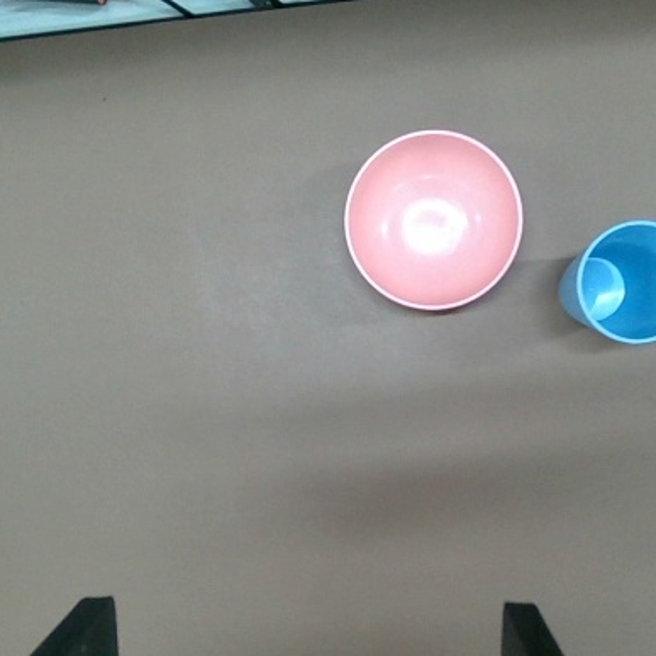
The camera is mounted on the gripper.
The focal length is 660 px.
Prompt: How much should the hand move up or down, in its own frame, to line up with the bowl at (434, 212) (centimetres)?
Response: Up: 15.1 cm.

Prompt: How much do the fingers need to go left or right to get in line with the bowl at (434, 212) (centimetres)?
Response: Right: 7.8 cm.

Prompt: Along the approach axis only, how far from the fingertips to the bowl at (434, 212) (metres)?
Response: 0.398 m.

